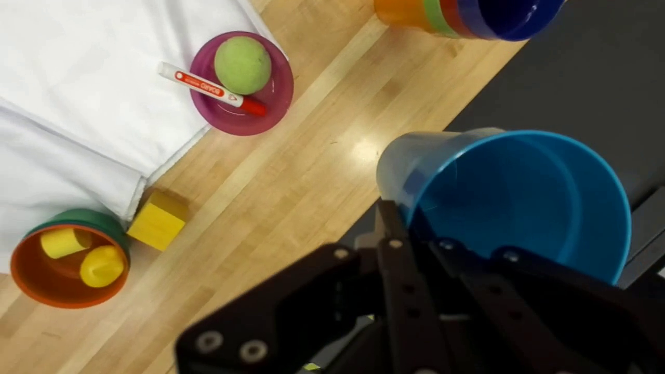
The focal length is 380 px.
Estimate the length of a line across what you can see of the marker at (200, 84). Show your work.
Physical span ≈ 13.3 cm
Edges: (158, 66), (265, 112)
Span in pixels = √((265 − 158)² + (112 − 66)²) = 116 px
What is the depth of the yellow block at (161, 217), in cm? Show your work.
Physical span ≈ 6.6 cm
Edges: (146, 243), (173, 198)
Span in pixels = √((173 − 146)² + (243 − 198)²) = 52 px
Depth = focal length × physical span ÷ span in pixels = 380 × 6.6 ÷ 52 = 48.2 cm
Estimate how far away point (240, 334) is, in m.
0.087
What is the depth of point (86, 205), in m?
0.480
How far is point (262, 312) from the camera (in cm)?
9.4
